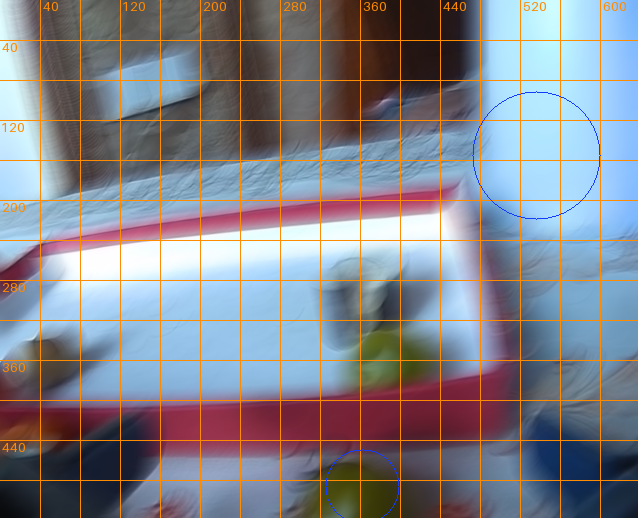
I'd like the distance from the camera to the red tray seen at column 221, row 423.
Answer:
Close to 7.9 inches.
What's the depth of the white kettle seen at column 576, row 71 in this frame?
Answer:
About 12.0 inches.
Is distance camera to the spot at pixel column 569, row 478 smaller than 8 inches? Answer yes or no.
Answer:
Yes
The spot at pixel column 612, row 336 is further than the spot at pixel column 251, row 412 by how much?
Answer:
It's 1.5 inches farther away.
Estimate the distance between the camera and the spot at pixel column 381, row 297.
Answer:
Around 9.9 inches.
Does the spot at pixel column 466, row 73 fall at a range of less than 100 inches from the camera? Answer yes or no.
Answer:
Yes
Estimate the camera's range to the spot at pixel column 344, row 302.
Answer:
Roughly 10.0 inches from the viewpoint.
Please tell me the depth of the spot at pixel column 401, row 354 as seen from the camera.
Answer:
Around 8.2 inches.
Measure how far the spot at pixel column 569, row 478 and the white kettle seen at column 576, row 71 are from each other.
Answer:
It comes to 11.0 inches.
